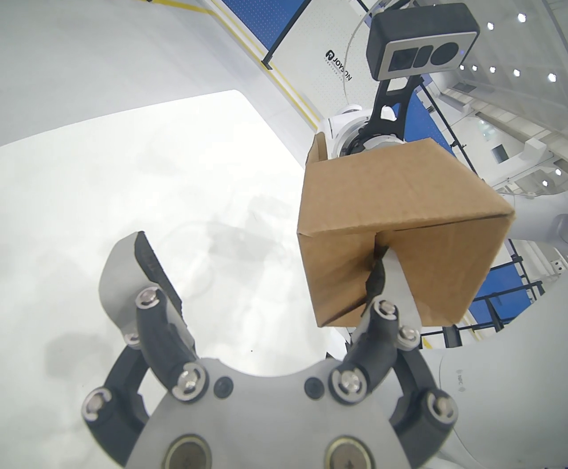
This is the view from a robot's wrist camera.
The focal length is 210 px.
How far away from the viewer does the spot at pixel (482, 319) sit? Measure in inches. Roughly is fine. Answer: 119
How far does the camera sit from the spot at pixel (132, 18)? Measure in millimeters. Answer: 1400
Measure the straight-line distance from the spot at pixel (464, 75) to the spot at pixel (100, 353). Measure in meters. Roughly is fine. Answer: 7.12
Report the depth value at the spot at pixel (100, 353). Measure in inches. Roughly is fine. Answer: 8
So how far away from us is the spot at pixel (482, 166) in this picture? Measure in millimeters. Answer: 3882
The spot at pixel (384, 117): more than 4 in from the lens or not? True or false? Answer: True
